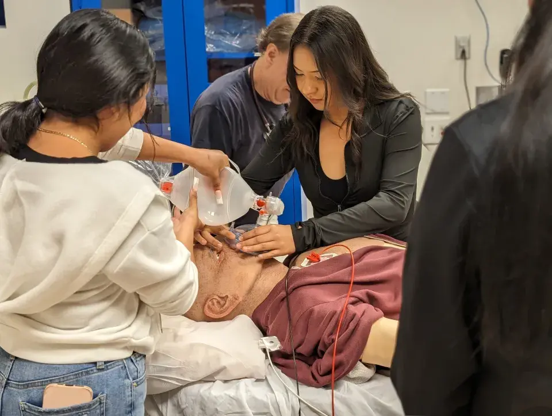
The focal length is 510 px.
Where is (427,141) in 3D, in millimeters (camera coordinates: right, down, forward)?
(750, -330, 2535)

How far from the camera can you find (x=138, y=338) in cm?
93

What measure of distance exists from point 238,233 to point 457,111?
1571 millimetres

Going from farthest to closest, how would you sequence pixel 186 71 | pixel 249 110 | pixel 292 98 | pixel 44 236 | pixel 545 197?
1. pixel 186 71
2. pixel 249 110
3. pixel 292 98
4. pixel 44 236
5. pixel 545 197

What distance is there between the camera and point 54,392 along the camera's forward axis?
878mm

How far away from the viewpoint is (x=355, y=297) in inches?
45.3

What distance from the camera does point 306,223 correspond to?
1.43m

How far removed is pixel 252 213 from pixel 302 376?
0.98 metres

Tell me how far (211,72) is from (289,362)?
5.14 ft

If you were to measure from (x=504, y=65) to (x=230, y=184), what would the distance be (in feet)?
3.52

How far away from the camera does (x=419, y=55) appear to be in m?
2.46

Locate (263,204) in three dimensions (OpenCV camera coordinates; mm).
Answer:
(-39, -10, 1527)

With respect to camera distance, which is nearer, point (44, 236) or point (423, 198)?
point (423, 198)

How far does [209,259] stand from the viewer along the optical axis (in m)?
1.38

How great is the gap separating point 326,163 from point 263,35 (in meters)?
0.66

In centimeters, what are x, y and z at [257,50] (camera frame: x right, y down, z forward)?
(-9, -73, 237)

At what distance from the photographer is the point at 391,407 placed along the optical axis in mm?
1062

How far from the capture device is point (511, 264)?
0.50 metres

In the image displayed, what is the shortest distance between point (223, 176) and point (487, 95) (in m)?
1.66

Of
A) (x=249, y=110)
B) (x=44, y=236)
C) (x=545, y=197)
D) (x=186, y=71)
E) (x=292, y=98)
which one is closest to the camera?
(x=545, y=197)

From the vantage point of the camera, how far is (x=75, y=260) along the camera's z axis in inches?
31.7

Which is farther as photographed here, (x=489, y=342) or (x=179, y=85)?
(x=179, y=85)

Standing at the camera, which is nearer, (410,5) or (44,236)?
(44,236)
